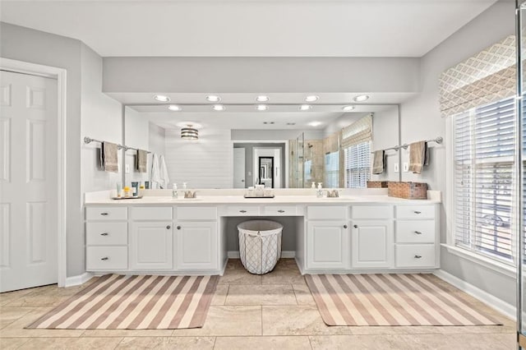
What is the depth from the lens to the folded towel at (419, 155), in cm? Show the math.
Edge pixels: (418, 141), (418, 173)
Actual span parallel to the image plane ~ 33.5 cm
Apparent span = 173 - 141 = 32 px
Focal length ~ 260 px
Distance = focal length * actual span / apparent span = 260 * 33.5 / 32 = 272.2 cm
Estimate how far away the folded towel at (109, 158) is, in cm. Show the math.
Edge pixels: (109, 142), (109, 171)
Actual span parallel to the image plane ~ 31.4 cm
Apparent span = 171 - 142 = 29 px
Distance = focal length * actual span / apparent span = 260 * 31.4 / 29 = 281.5 cm
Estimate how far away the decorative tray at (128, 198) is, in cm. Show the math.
Edge pixels: (111, 198), (142, 197)
Actual span parallel to the image plane ~ 35.4 cm
Apparent span = sqrt((142 - 111)**2 + (198 - 197)**2) = 31 px
Distance = focal length * actual span / apparent span = 260 * 35.4 / 31 = 296.9 cm
